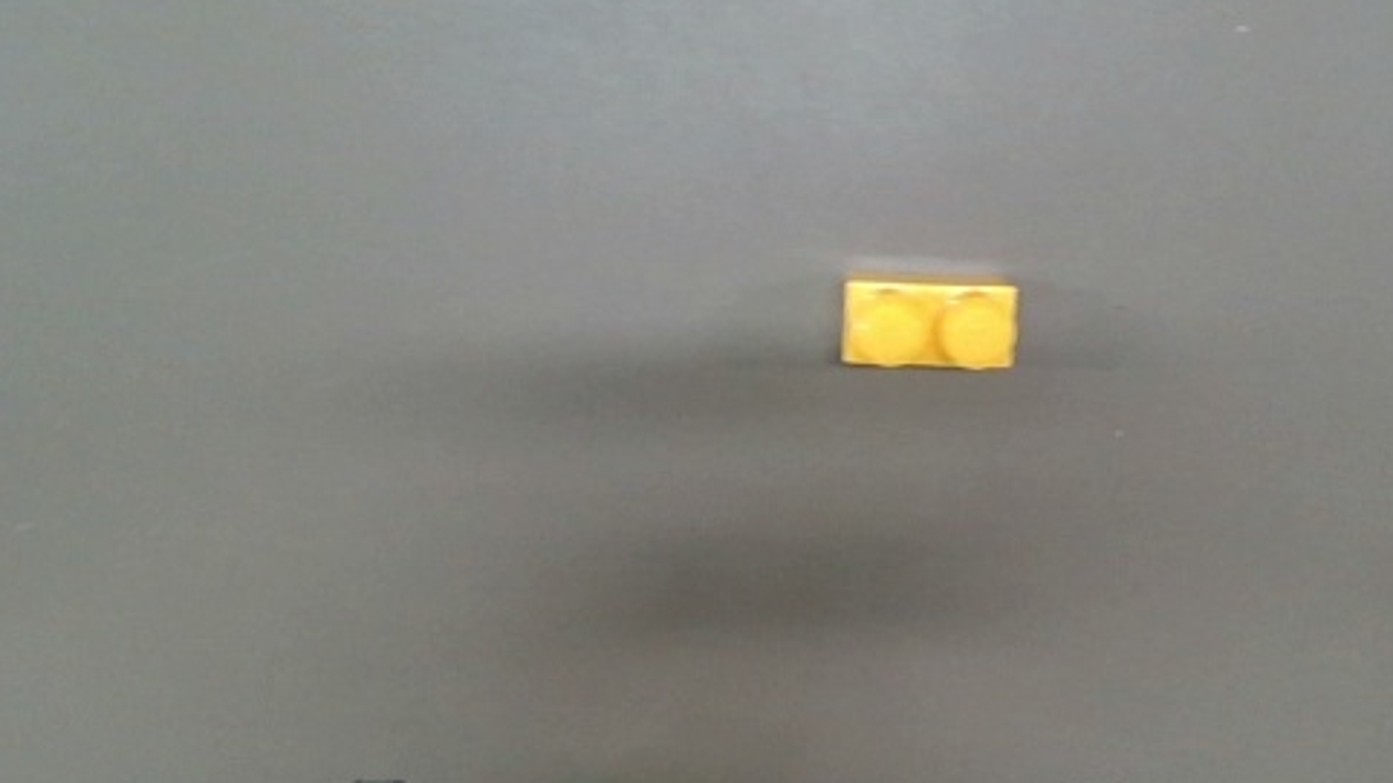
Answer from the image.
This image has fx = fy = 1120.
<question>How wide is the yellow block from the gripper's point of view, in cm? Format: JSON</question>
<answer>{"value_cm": 3.1}</answer>
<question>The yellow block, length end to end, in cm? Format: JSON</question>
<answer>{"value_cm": 6.2}</answer>
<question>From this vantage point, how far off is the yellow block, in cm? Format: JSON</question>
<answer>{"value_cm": 41.3}</answer>
